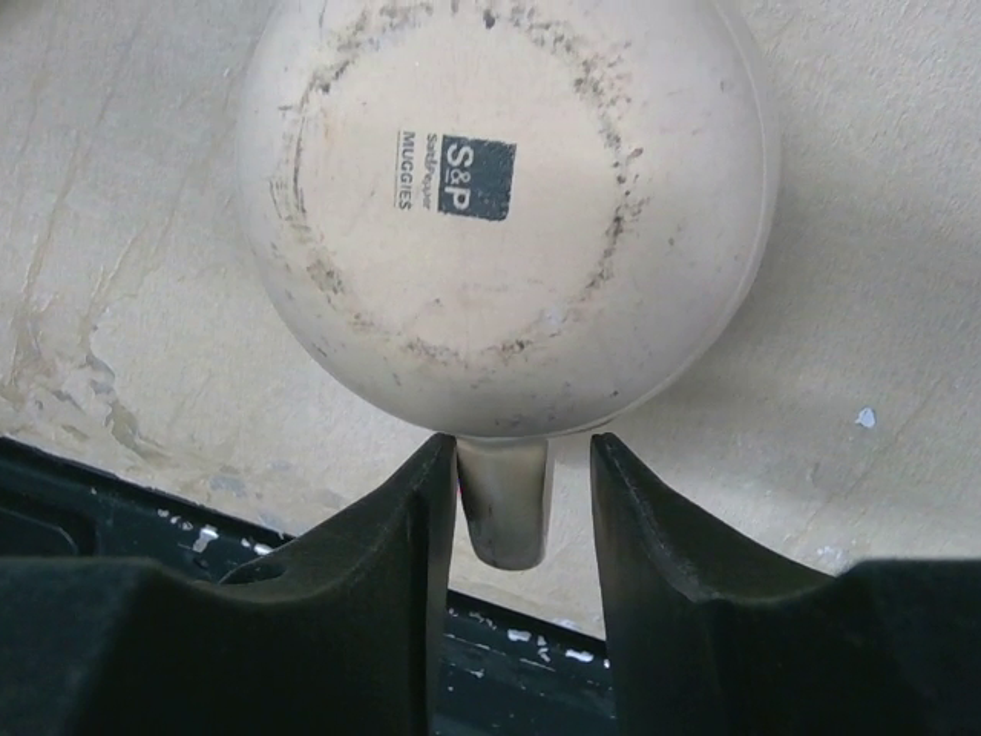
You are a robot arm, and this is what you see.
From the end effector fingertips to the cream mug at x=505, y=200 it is 72 millimeters.
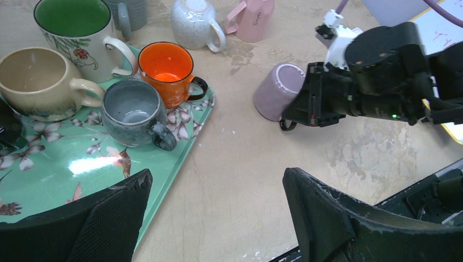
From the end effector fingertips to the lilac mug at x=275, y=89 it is 309 millimeters.
